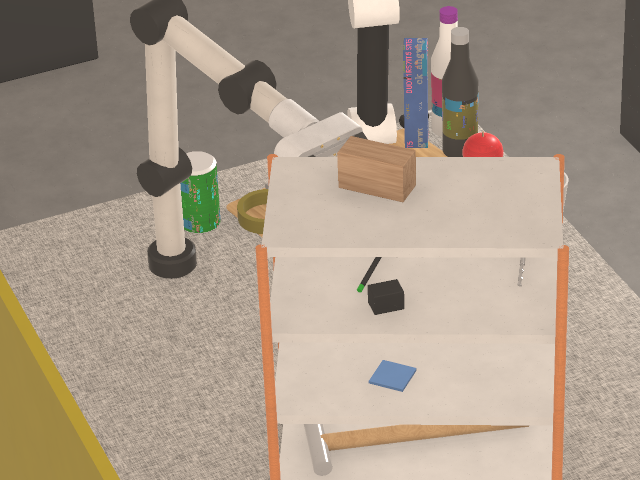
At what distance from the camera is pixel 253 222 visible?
3.903 metres

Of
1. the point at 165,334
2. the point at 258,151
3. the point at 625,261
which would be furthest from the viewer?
the point at 258,151

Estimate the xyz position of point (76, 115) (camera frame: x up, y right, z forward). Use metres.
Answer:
(0.282, -0.552, 5.502)

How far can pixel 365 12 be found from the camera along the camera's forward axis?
11.966 ft

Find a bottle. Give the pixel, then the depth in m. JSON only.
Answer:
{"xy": [459, 96], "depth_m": 3.995}

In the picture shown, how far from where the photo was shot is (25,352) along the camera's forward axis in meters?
3.495

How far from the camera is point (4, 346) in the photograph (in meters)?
3.638

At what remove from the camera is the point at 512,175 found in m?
3.249

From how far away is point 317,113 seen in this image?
5.473m

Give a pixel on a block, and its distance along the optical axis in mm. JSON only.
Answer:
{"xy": [386, 297], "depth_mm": 3228}

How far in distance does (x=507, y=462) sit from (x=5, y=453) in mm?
897

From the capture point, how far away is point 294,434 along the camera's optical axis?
11.421ft

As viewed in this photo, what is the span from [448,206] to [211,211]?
782mm

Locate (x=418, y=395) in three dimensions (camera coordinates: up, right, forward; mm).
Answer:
(-213, 135, 3322)

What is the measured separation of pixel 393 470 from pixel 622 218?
1.808 metres

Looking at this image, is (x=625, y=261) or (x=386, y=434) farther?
(x=625, y=261)

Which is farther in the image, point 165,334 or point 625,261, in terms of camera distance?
point 625,261

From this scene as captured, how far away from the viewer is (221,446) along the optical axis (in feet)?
11.443

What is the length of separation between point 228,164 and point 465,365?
2016mm
